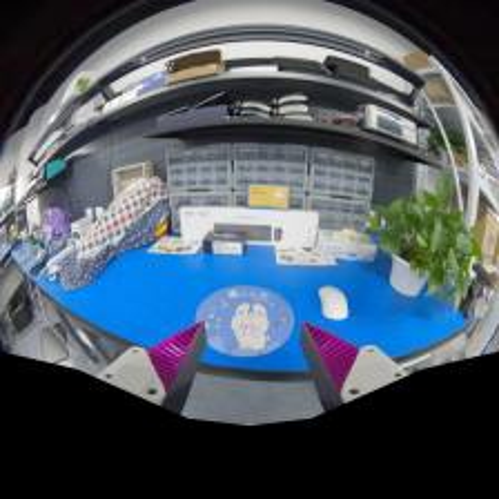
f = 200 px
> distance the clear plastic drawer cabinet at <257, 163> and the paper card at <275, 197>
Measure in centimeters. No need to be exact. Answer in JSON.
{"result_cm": 15}
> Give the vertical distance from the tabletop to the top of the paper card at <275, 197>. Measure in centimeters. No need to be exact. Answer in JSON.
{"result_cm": 22}
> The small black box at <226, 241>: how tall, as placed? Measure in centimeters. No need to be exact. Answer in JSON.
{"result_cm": 5}
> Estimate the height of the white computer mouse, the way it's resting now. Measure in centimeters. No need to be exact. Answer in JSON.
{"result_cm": 3}
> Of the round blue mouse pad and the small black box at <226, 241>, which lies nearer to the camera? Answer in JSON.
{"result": "round blue mouse pad"}
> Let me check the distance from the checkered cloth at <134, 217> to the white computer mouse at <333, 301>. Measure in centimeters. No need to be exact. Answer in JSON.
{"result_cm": 76}
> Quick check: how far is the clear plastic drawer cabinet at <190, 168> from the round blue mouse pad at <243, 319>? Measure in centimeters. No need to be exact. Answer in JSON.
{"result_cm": 62}
